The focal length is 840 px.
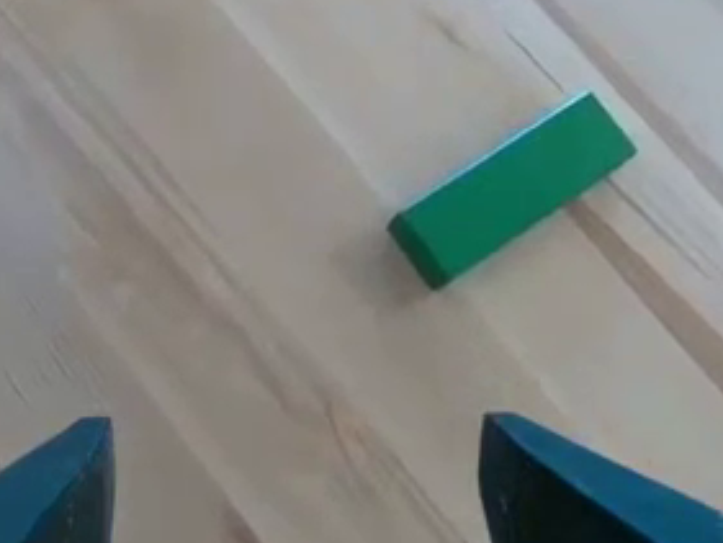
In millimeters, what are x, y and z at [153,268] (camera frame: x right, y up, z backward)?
(-60, 1, -235)

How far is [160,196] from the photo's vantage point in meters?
0.242

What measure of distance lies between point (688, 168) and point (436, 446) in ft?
0.410

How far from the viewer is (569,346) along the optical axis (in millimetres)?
259

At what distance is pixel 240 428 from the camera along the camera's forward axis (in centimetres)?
22.8

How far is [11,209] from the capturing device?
9.06 inches

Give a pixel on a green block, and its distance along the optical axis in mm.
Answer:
(515, 186), 255 mm

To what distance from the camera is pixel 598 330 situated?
0.263 metres

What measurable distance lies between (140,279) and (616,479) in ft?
0.561

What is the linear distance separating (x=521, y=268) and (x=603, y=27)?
0.092m

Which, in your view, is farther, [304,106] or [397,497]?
[304,106]

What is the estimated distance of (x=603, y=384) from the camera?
258 millimetres

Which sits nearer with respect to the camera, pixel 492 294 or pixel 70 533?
pixel 70 533

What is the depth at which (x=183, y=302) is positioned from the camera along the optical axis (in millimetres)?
235

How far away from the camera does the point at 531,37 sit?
0.944 ft

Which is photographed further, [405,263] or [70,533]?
[405,263]

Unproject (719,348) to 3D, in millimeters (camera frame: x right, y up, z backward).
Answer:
(106, -24, -270)

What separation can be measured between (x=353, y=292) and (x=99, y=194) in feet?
0.263
